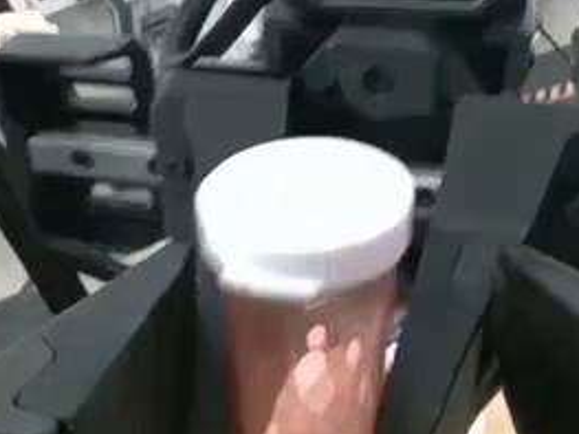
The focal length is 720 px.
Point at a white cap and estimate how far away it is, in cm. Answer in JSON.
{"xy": [302, 203], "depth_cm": 8.7}
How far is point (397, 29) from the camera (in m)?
0.15
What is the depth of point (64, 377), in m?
0.07
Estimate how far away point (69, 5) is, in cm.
527.9
